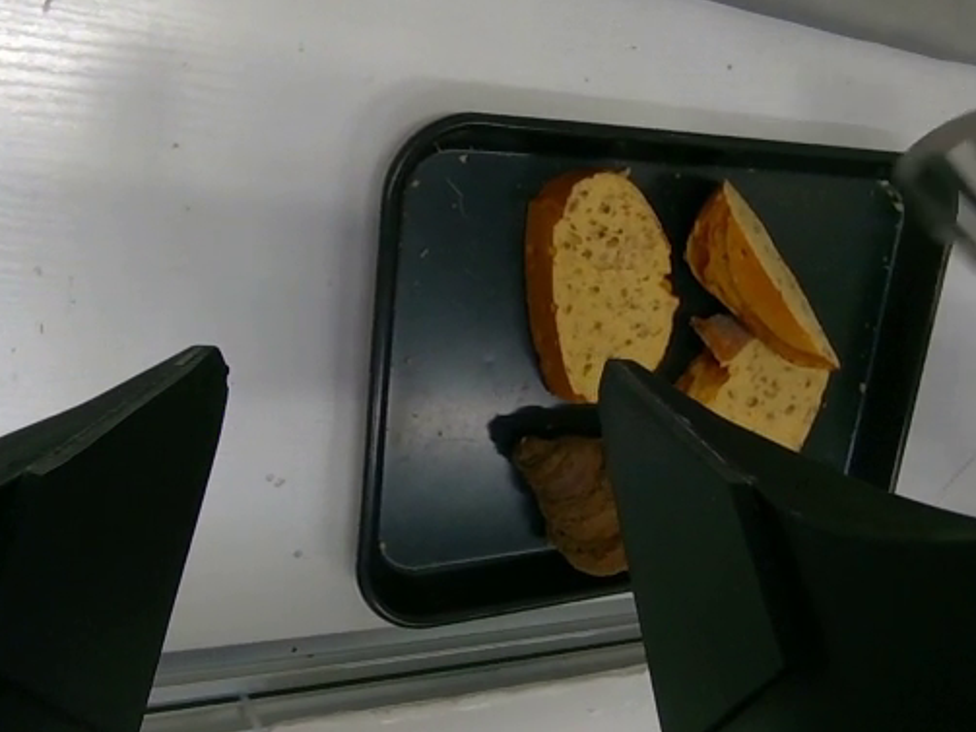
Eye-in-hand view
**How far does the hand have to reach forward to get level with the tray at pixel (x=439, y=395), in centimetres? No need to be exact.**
11 cm ahead.

